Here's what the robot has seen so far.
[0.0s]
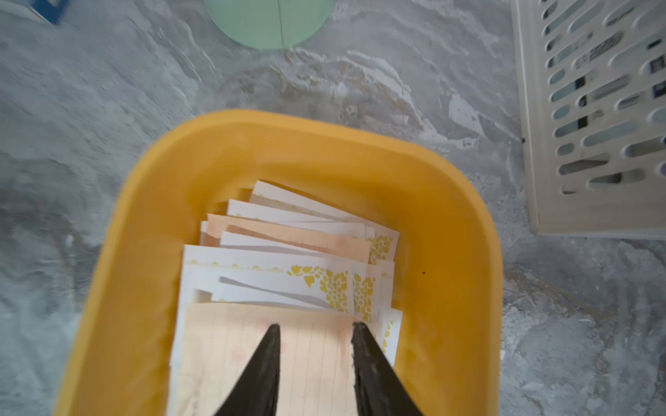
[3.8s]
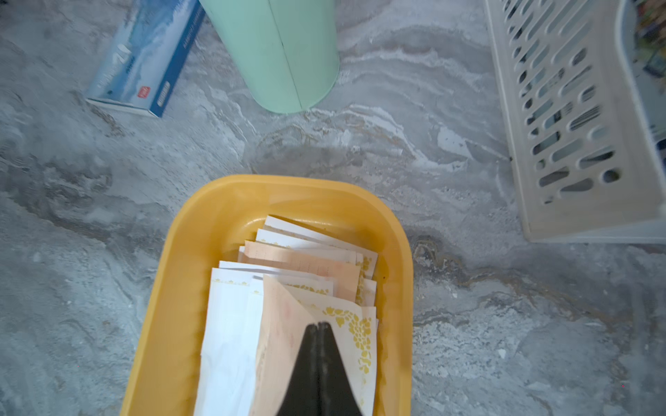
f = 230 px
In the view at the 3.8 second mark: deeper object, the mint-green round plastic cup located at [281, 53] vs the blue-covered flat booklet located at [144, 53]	The blue-covered flat booklet
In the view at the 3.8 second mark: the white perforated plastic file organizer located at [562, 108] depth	15.9 cm
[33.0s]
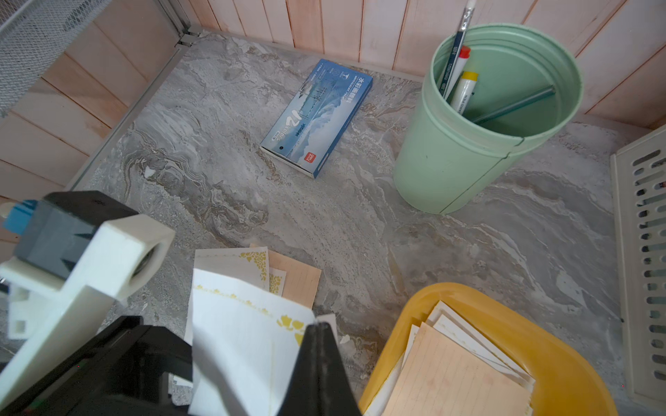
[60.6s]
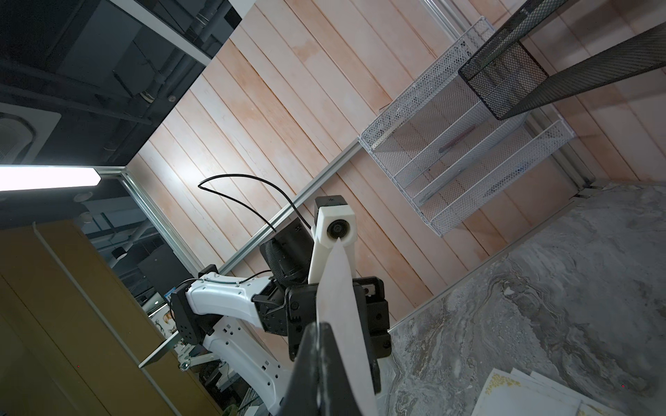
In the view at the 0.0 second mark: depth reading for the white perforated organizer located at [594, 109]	14.0 cm
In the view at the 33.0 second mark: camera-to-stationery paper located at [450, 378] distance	23.6 cm
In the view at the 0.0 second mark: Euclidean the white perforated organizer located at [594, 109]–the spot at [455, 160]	7.5 cm
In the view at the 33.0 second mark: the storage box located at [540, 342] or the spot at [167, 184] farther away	The spot at [167, 184]
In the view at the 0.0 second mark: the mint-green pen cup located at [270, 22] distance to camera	16.7 cm
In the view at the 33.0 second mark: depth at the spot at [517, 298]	26.3 cm
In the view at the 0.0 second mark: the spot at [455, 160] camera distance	17.8 cm
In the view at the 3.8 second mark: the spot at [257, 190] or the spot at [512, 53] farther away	The spot at [512, 53]
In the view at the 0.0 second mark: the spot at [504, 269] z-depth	16.7 cm
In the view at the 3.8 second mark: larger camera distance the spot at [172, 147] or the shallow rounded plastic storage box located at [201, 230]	The spot at [172, 147]
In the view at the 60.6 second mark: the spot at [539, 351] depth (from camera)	34.5 cm
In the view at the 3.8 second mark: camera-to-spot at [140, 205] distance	25.3 cm
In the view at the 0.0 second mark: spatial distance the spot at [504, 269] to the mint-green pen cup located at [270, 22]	23.7 cm
